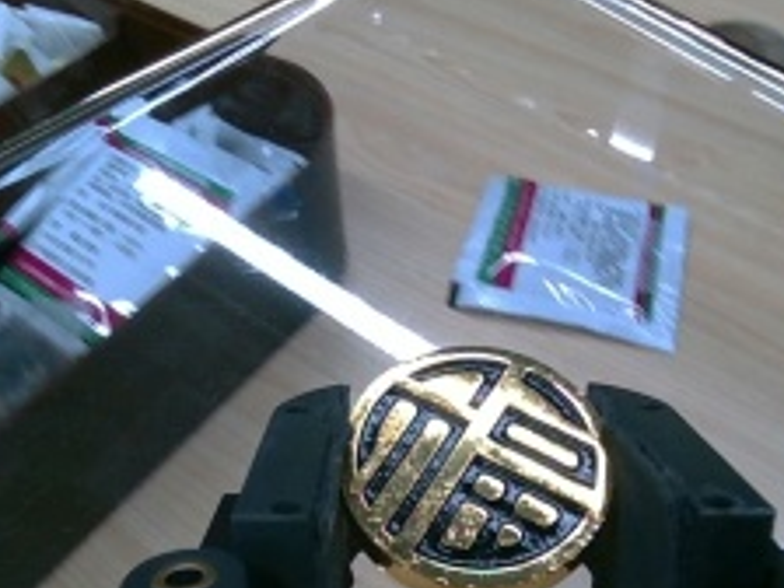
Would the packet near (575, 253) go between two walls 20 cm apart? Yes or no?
yes

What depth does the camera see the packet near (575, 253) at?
29.1 cm

